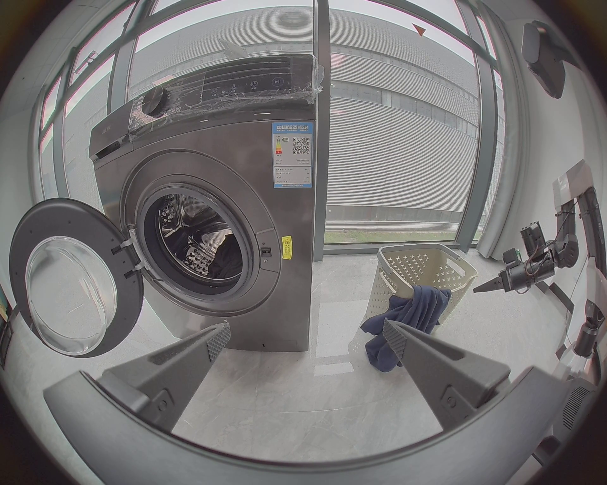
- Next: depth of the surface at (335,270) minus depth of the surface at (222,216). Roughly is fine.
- 74 centimetres.
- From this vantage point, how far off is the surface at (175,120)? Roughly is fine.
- 20 centimetres.
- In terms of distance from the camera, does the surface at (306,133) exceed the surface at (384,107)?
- No.
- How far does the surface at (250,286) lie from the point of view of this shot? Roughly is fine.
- 40 centimetres.
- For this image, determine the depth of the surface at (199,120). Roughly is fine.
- 21 centimetres.
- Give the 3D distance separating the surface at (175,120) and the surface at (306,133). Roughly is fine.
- 24 centimetres.
